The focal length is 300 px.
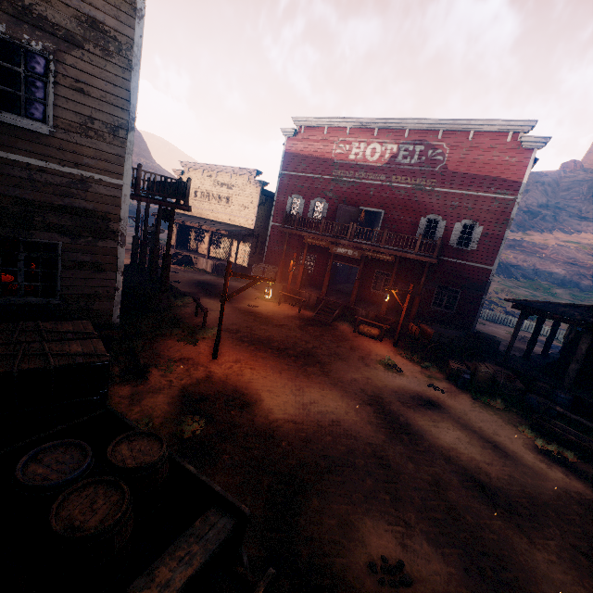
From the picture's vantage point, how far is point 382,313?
17844 millimetres

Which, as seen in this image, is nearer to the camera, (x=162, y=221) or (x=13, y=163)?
(x=13, y=163)

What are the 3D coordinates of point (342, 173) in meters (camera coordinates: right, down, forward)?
(3.27, -8.74, 21.11)

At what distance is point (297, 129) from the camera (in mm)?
22391

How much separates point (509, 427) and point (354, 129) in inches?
761

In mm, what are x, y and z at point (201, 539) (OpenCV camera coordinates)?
(-963, 2466, 3006)

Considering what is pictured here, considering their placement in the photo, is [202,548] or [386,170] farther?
[386,170]

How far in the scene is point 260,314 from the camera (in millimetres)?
16297

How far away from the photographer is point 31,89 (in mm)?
6789

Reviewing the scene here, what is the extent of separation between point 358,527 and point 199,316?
1086cm

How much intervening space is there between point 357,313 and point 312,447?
12.3 meters

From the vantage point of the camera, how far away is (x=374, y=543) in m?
4.95

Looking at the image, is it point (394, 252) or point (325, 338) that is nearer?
point (325, 338)

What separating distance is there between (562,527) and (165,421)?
872cm

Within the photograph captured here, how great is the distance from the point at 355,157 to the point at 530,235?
49.9 meters

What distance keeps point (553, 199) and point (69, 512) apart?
8255cm

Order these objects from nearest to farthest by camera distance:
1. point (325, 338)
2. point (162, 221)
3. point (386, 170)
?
point (325, 338)
point (386, 170)
point (162, 221)

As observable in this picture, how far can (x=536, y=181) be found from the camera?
62375 mm

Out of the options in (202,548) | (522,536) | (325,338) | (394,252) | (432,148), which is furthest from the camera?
(432,148)

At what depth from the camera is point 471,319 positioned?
59.5ft

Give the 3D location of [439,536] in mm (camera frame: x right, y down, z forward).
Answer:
(2584, 4323, 5352)

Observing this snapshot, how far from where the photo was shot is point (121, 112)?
712cm

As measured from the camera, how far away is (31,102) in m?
6.85
